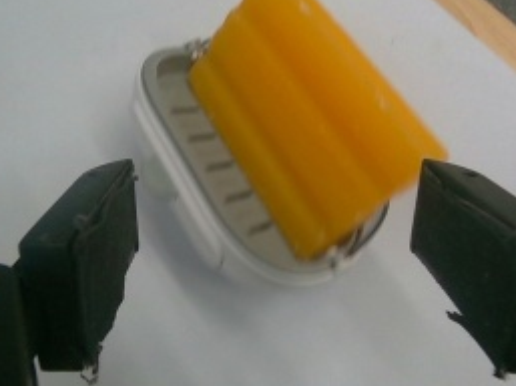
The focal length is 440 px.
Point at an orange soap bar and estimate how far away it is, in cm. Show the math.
Location: (328, 139)
Edges: (226, 21), (376, 210)
Apparent span = sqrt((376 - 226)^2 + (210 - 21)^2) = 241 px
Real span: about 10.2 cm
Depth = focal length * real span / apparent span = 440 * 10.2 / 241 = 18.6 cm
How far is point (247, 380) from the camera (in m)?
0.196
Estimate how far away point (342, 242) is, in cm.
17.8
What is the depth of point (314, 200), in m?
0.174
